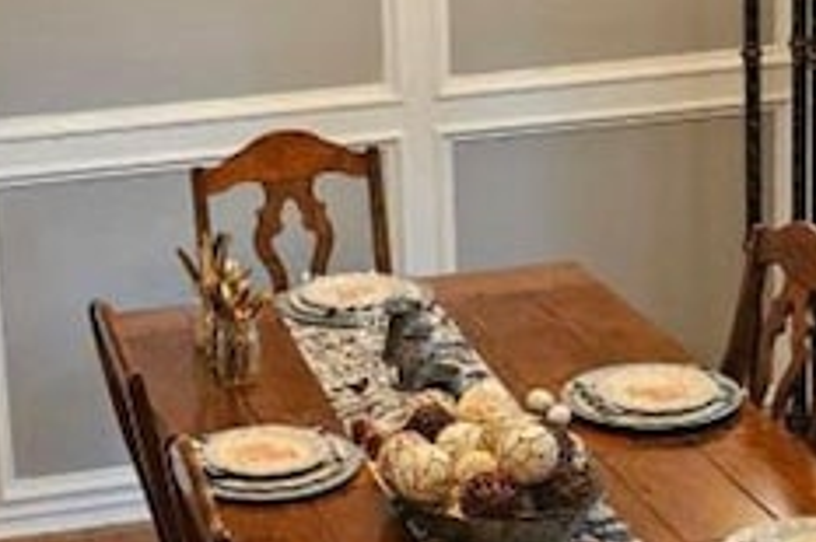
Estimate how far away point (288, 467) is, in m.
3.68
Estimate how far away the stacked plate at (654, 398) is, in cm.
389.1
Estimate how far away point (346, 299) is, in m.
4.47
